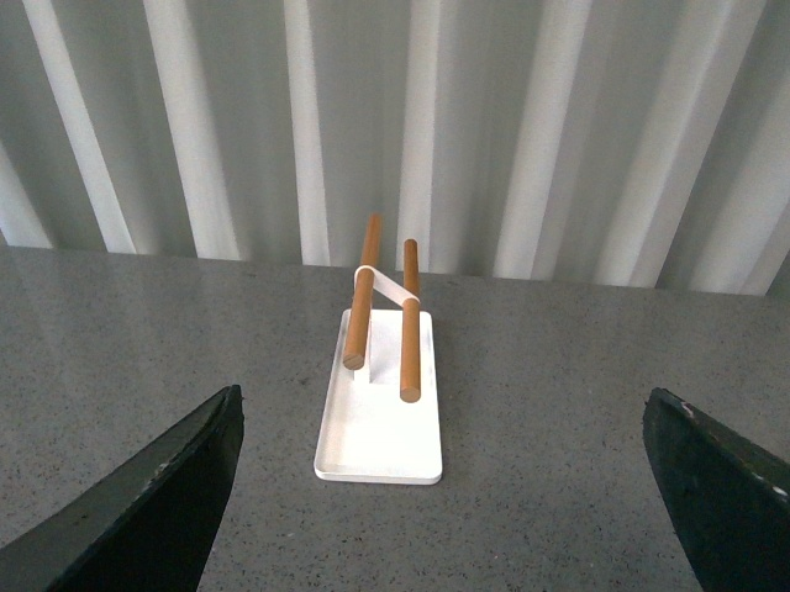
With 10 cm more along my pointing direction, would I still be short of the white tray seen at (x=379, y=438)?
Yep.

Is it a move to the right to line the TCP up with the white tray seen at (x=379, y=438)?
Nope.

